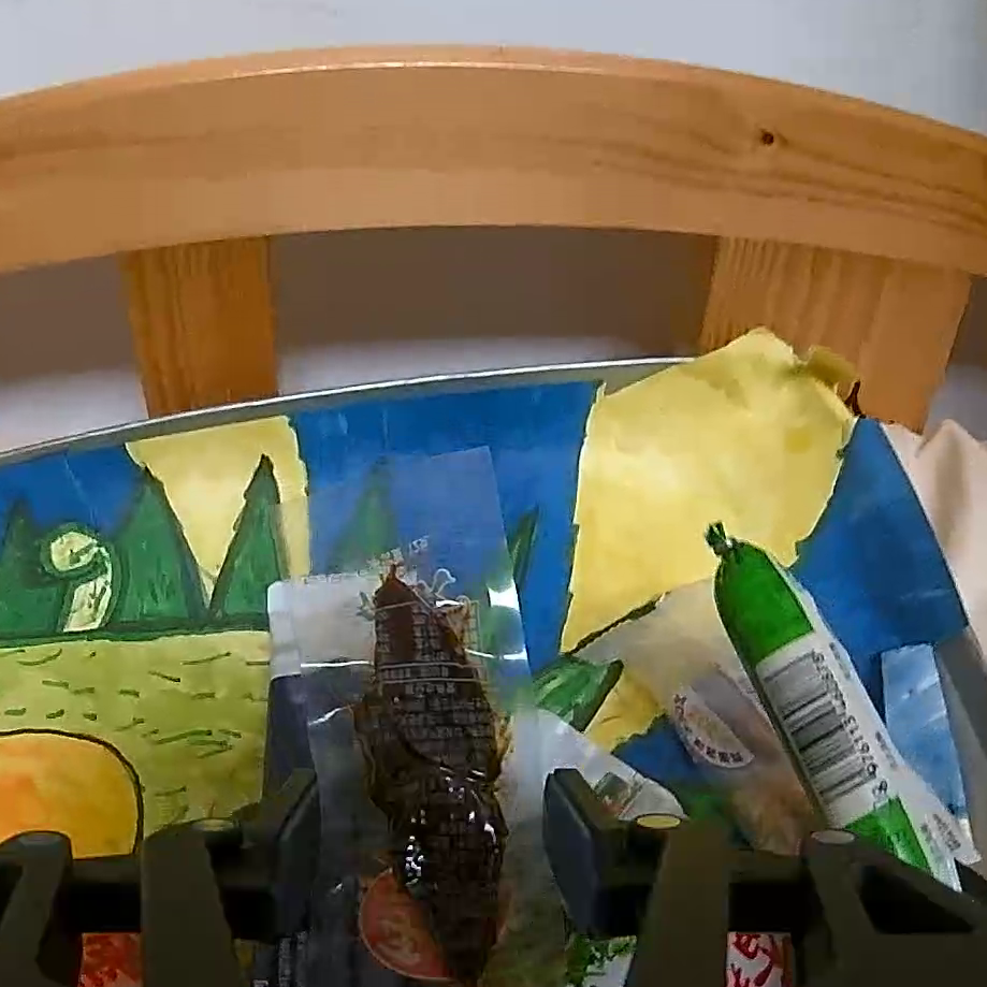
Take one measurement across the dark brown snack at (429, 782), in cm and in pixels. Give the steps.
Actual size ≈ 2.7 cm
Opposite edges: (368, 794), (500, 770)
Apparent size = sqrt((500 - 368)^2 + (794 - 770)^2) = 134 px
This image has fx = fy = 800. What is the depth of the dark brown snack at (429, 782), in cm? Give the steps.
Depth = focal length * actual size / apparent size = 800 * 2.7 / 134 = 16.1 cm
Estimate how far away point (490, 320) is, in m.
0.252
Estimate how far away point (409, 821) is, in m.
0.150
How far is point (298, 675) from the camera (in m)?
0.216
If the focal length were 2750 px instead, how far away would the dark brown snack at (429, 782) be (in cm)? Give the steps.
Depth = focal length * actual size / apparent size = 2750 * 2.7 / 134 = 55.4 cm
